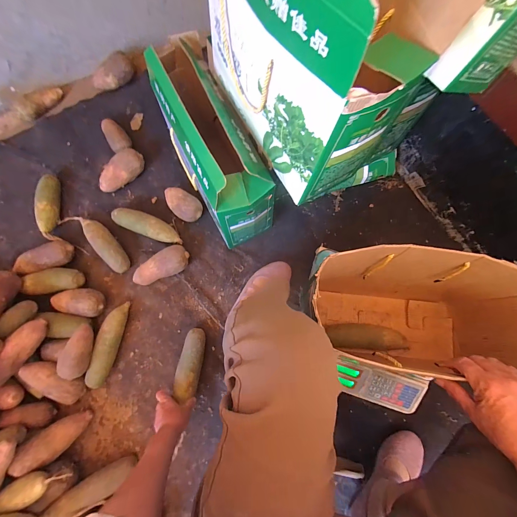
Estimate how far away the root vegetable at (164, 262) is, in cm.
73.9
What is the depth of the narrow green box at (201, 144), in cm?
66.4
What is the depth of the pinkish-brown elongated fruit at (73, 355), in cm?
64.5
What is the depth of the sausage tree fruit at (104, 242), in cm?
75.3
